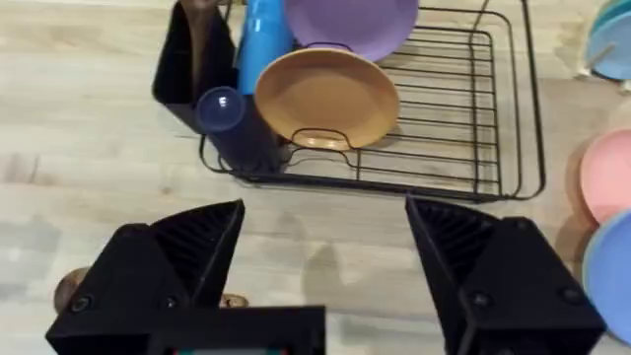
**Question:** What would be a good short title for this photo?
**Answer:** Gripper Facing a Dish Rack

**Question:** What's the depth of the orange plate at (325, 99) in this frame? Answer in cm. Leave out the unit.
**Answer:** 45

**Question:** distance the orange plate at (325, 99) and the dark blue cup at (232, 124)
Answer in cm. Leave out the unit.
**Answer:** 14

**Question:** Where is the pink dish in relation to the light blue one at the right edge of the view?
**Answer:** The pink dish is right next to the light blue one, just beyond it on the table.

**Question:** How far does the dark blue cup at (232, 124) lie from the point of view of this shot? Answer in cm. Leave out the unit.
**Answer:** 36

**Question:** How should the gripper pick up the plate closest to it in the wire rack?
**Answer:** Pinch its rim and lift straight up.

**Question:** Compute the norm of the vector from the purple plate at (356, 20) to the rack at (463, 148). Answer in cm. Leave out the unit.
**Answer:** 24

